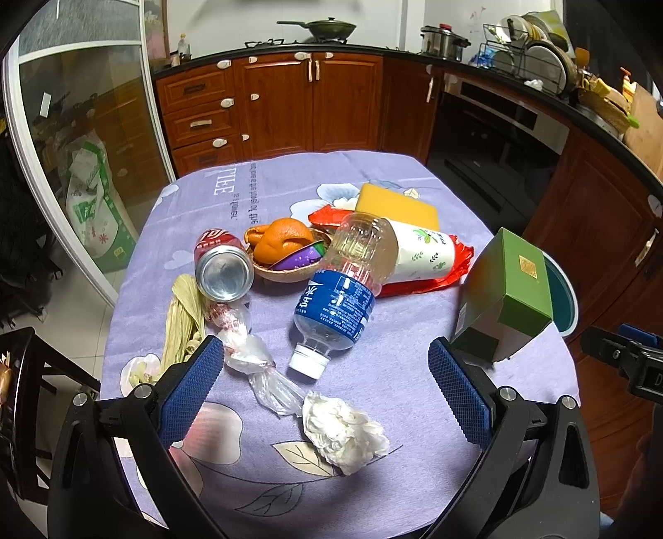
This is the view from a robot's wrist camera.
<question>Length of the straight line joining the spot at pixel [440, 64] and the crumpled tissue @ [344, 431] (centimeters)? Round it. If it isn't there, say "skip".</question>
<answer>118</answer>
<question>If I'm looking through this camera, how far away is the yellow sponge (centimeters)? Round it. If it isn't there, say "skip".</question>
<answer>31</answer>
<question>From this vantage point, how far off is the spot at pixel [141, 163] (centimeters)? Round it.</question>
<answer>108</answer>
